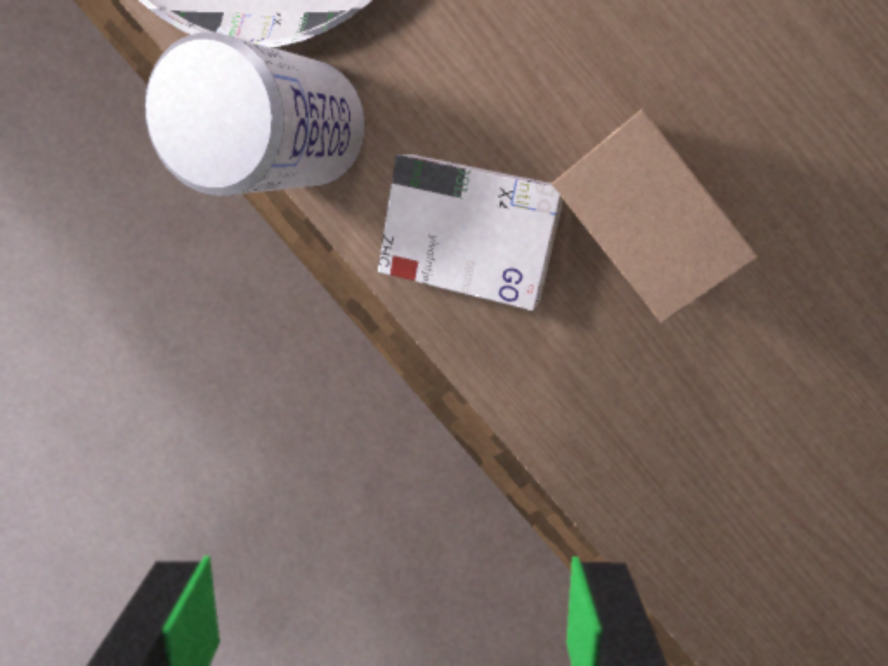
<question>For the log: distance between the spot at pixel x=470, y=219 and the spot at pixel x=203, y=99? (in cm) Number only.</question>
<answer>15.0</answer>
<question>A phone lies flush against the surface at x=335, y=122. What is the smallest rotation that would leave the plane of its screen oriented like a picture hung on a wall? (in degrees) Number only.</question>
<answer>0</answer>
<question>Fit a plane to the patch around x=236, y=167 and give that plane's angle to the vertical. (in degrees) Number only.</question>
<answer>90</answer>
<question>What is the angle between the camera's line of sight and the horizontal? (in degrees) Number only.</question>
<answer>69</answer>
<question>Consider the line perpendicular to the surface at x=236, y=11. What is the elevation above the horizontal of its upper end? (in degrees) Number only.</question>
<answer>68</answer>
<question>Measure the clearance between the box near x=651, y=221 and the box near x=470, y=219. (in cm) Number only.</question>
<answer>0.7</answer>
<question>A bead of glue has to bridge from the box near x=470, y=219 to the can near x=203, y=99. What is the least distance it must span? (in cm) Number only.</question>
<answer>3.0</answer>
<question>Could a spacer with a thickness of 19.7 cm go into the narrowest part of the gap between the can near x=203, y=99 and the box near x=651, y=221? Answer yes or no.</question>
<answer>No.</answer>
